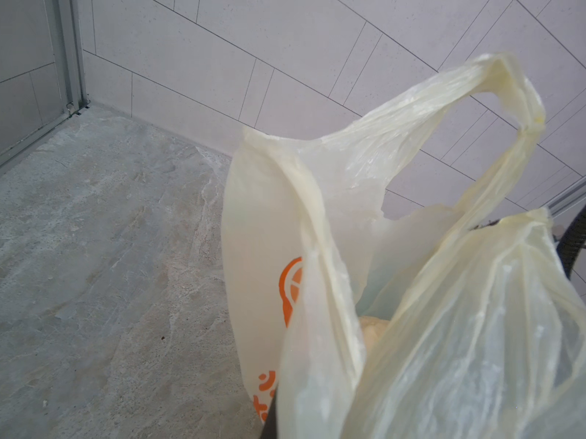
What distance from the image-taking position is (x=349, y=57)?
0.463 metres

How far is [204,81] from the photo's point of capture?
497 millimetres

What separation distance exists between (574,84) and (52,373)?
893mm

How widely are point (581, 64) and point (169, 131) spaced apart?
0.813m

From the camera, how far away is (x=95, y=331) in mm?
250

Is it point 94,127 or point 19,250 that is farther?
point 94,127

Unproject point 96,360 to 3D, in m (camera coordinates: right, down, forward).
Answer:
(-0.189, 0.127, 0.235)

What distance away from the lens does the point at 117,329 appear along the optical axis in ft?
0.848

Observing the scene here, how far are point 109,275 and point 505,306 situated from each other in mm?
356

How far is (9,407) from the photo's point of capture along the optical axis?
7.70 inches

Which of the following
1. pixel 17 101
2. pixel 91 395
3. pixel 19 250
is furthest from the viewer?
pixel 17 101

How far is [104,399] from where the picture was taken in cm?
22.1

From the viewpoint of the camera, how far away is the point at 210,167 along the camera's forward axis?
19.28 inches

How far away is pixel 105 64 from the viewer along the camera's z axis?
18.56 inches

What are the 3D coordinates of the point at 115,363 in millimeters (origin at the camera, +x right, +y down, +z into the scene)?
(-174, 133, 240)

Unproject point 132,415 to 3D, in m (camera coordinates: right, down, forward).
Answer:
(-0.147, 0.169, 0.222)

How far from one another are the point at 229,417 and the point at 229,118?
49.4 centimetres

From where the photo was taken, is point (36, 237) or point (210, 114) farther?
point (210, 114)

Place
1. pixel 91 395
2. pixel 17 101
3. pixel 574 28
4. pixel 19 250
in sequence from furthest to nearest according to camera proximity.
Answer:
pixel 574 28 → pixel 17 101 → pixel 19 250 → pixel 91 395

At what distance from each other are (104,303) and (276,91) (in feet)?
1.440

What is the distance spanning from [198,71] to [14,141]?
0.981ft

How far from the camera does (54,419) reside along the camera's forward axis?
7.91 inches

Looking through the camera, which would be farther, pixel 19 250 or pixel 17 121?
pixel 17 121
